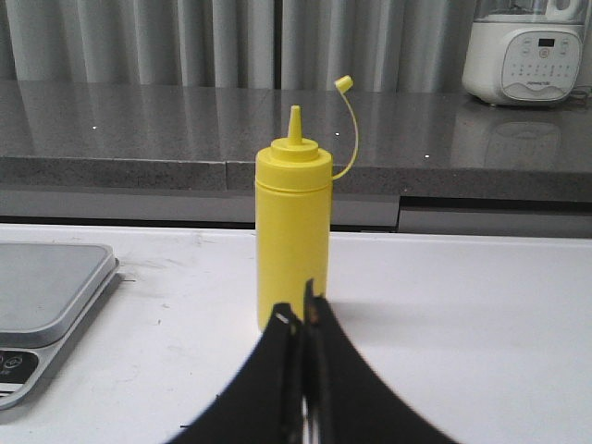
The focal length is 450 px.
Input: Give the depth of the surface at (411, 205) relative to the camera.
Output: 60.0 centimeters.
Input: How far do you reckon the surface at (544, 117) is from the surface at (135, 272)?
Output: 77.8 centimeters.
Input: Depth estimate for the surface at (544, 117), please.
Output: 86.4 centimeters.
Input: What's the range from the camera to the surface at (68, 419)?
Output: 32.5 centimeters.
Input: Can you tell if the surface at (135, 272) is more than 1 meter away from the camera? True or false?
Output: False.
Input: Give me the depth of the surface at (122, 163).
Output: 57.0 centimeters.
